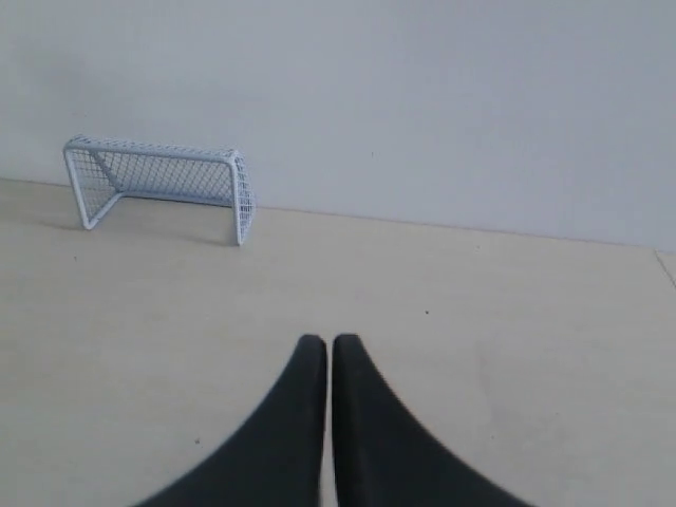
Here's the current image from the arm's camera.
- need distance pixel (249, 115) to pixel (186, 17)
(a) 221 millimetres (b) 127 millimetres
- (b)
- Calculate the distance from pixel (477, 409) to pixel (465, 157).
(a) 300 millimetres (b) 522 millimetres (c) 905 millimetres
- (a)
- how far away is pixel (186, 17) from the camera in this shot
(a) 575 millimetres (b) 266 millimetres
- (a)
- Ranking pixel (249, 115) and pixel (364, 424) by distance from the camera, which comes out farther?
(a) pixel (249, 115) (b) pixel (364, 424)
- (a)
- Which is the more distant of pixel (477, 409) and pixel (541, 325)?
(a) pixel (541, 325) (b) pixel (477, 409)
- (a)
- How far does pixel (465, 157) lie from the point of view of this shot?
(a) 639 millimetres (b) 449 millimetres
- (a)
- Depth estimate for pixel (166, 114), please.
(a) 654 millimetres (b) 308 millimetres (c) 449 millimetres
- (a)
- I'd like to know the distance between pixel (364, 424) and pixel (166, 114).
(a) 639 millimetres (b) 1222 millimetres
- (a)
